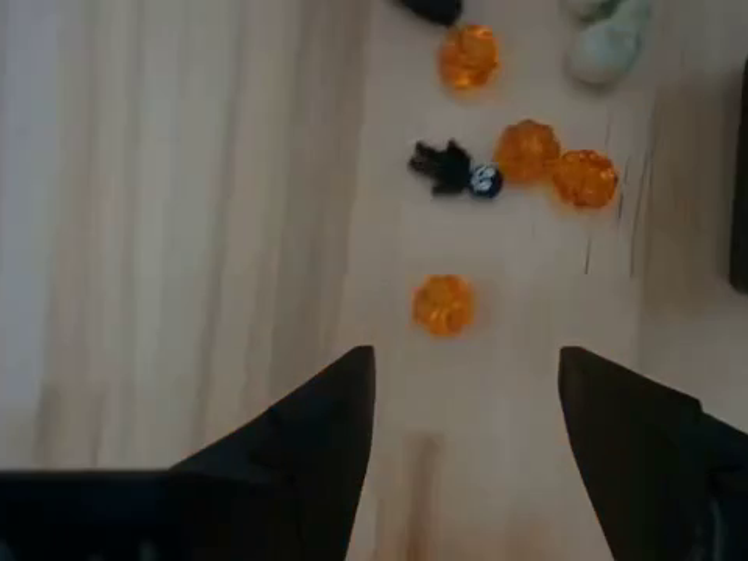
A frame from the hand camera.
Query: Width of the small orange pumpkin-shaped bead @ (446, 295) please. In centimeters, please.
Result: about 2.2 centimeters
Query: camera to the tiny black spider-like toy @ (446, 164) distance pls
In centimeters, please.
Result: about 18.3 centimeters
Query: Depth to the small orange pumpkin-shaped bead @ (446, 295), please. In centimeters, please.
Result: about 18.2 centimeters
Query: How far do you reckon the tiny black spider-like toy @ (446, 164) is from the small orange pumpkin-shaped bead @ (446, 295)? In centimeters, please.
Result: about 4.7 centimeters
